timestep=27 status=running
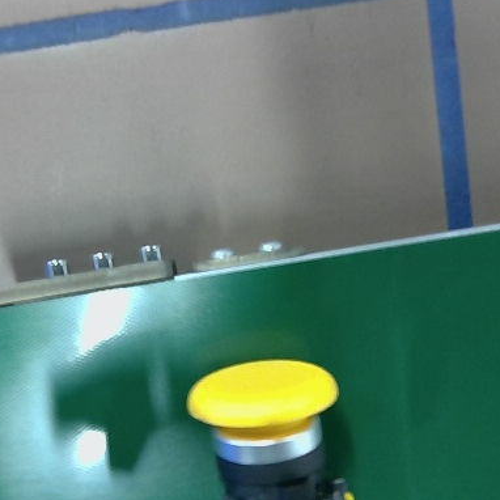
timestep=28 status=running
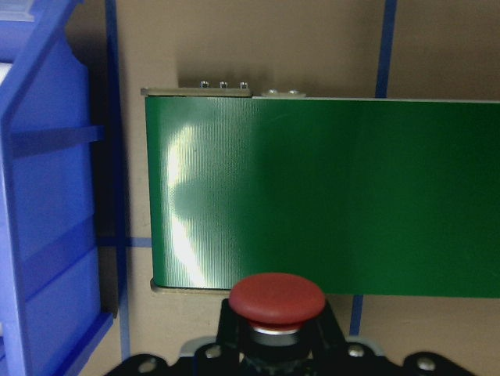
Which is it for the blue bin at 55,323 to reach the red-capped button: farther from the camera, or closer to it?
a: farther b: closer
b
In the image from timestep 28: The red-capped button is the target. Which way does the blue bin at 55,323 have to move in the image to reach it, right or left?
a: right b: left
a
